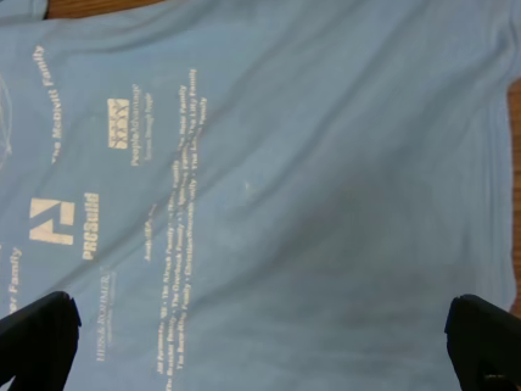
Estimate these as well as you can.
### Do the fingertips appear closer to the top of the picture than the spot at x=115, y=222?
No.

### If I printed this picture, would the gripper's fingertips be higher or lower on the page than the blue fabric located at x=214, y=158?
In the picture, the gripper's fingertips appear lower than the blue fabric located at x=214, y=158.

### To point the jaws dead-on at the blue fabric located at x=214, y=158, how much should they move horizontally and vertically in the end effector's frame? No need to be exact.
It's 2 inches to the left and 2 inches down in the gripper's frame.

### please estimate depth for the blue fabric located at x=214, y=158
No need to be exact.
That's 12 inches.

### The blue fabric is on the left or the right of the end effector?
I'd say left.

